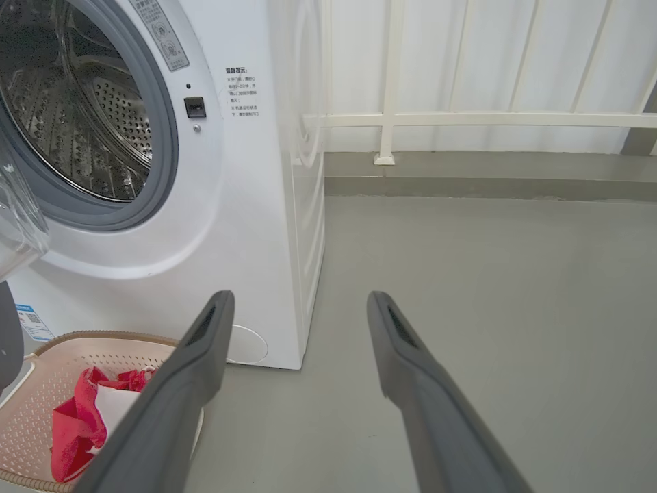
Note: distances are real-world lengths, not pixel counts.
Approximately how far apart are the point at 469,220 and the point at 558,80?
1.599ft

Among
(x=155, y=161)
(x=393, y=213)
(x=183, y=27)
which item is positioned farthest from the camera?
(x=393, y=213)

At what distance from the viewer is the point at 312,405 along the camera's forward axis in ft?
1.667

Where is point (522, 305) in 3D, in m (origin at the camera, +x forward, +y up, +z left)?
(0.683, -0.113, -0.365)

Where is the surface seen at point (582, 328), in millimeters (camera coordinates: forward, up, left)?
(630, -143, -440)

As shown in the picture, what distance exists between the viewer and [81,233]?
0.446m

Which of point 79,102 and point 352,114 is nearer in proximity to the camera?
point 79,102

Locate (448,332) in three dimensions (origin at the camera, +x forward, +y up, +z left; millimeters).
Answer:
(627, -153, -210)

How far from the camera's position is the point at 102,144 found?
61.1 centimetres

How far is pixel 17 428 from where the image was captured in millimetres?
403

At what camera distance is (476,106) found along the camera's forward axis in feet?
3.537

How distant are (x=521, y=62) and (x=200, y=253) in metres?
1.048

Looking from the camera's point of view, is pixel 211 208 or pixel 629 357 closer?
pixel 211 208

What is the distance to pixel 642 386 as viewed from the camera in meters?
0.528

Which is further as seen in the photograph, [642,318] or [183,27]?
[642,318]

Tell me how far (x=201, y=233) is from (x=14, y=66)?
375 millimetres

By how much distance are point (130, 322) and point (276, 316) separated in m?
0.257

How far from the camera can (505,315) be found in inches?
26.04

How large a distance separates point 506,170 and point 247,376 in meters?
0.964

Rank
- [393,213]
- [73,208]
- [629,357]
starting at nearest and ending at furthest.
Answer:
[73,208] < [629,357] < [393,213]

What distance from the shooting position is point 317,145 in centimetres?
58.4

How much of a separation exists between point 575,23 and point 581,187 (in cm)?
43.7

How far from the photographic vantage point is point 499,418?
490 mm
